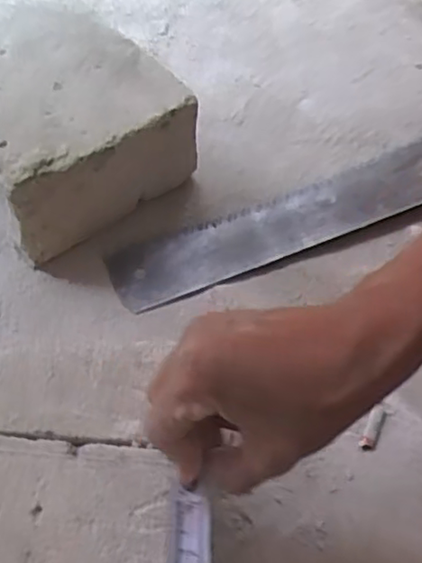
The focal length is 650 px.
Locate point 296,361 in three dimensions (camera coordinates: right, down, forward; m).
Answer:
(0.039, 0.036, 0.297)

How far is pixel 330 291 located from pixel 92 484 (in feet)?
0.90

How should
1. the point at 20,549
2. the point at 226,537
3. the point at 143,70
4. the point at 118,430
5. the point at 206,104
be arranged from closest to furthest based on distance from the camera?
the point at 20,549 < the point at 118,430 < the point at 226,537 < the point at 143,70 < the point at 206,104

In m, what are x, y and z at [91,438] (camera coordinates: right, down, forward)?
(-0.069, 0.090, 0.371)

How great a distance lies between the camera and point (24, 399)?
0.38 m

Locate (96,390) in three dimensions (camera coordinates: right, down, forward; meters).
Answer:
(-0.068, 0.065, 0.384)

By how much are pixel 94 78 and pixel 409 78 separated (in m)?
0.34

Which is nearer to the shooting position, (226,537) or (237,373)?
(237,373)

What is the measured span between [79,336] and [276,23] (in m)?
0.42

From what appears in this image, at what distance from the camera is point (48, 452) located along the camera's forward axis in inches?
14.35

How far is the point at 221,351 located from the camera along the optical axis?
300 millimetres

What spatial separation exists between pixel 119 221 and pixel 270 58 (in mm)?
260

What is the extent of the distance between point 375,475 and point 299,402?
203 millimetres

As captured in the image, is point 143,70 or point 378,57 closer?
point 143,70

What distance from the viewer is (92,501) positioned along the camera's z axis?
1.157 feet

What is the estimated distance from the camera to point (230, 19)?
0.72 meters

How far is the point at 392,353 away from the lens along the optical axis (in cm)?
29.7

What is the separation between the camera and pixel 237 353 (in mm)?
300

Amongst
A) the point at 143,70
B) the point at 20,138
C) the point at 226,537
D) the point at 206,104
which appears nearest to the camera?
the point at 226,537

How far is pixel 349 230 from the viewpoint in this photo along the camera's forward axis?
1.844 ft

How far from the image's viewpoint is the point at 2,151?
0.48 meters

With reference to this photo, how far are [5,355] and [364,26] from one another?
54.3cm

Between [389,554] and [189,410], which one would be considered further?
[389,554]
